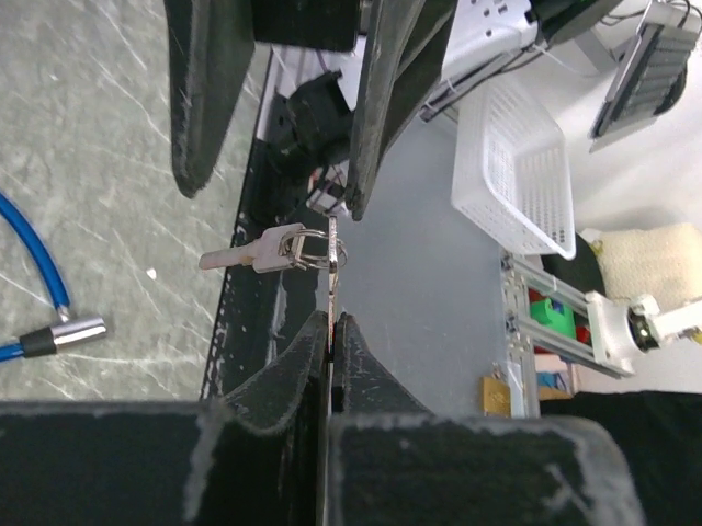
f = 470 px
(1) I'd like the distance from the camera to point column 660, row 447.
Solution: The depth is 85.6 cm.
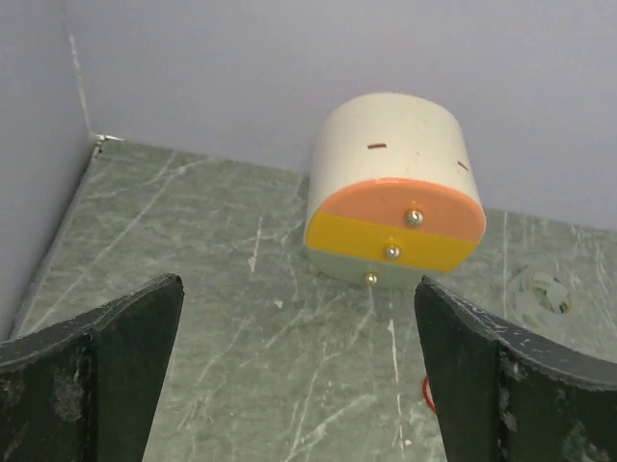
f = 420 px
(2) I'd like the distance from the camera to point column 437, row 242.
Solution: The depth is 54.4 cm.
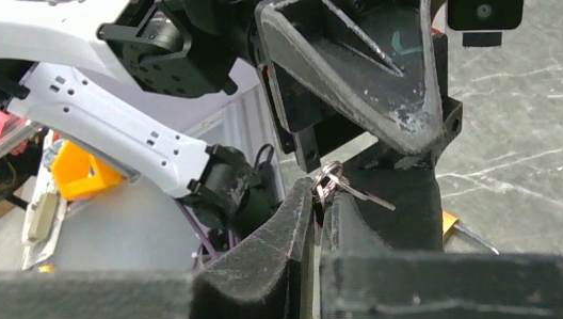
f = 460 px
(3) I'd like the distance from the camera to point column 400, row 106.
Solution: The depth is 14.2 cm.
